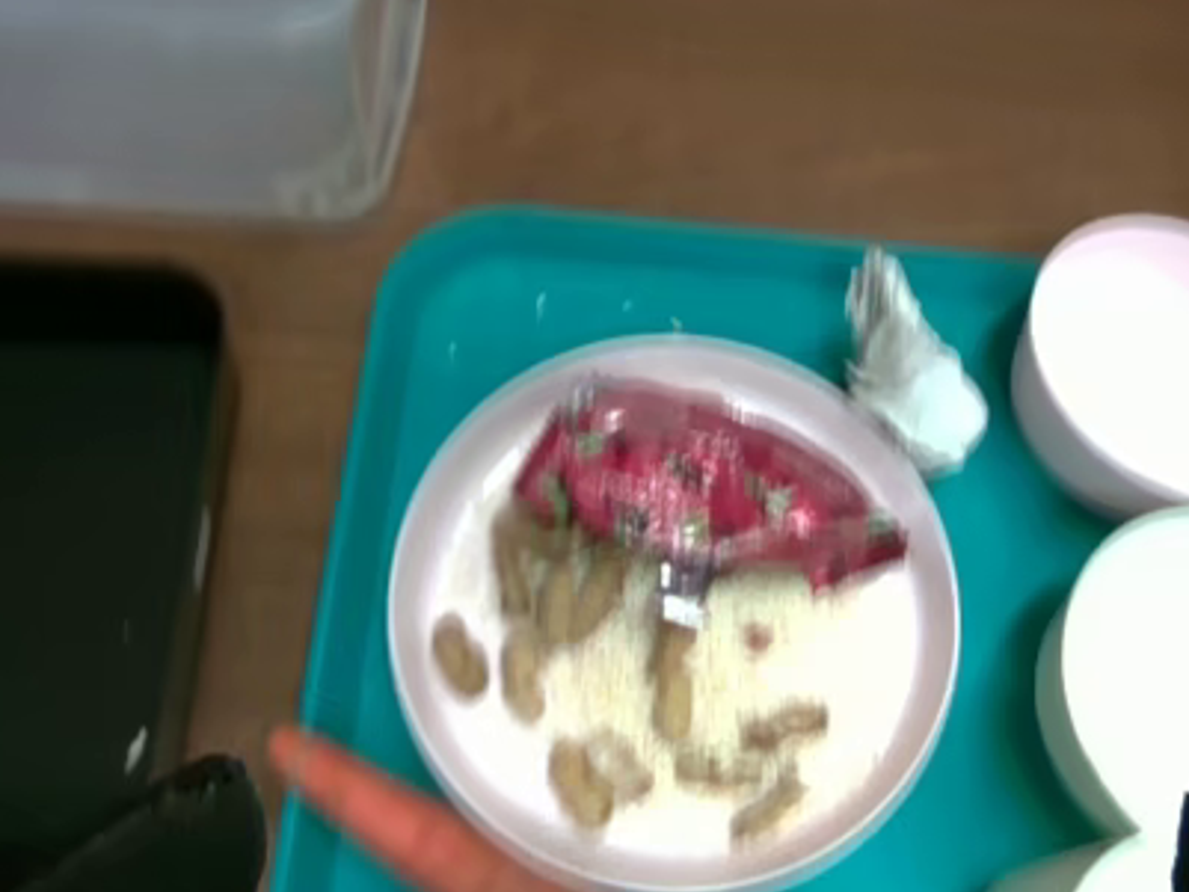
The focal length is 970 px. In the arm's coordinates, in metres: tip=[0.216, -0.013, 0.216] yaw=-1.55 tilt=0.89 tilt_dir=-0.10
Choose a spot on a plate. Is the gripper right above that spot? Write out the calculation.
Plate: at (656, 863)
Spot straight below the gripper: (608, 867)
Offset right in the image ≈ 0.014 m
Offset up in the image ≈ 0.002 m
Image right, in the arm's axes = (cos(yaw), sin(yaw)) = (cos(-1.55), sin(-1.55)) = (0.021, -1.000)
Image up, in the arm's axes = (-sin(yaw), cos(yaw)) = (1.000, 0.021)
Move = offset right × image right + offset up × image up = 0.014 × (0.021, -1.000) + 0.002 × (1.000, 0.021) = (0.002, -0.014) m
New position = tip + move = (0.216, -0.013) + (0.002, -0.014) = (0.218, -0.027) m
Distance to move = √(0.002² + (-0.014)²) = 0.014 m
Lined up (within 0.02 m)? 0.014 < 0.02, so yes
